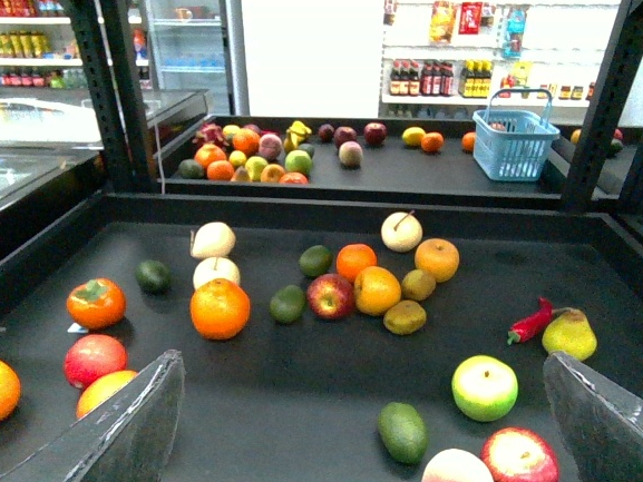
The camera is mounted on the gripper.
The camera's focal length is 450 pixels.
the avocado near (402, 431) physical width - 57 millimeters
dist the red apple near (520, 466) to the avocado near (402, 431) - 131 millimeters
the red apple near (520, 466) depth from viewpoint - 467 millimeters
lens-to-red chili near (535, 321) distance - 741 millimeters
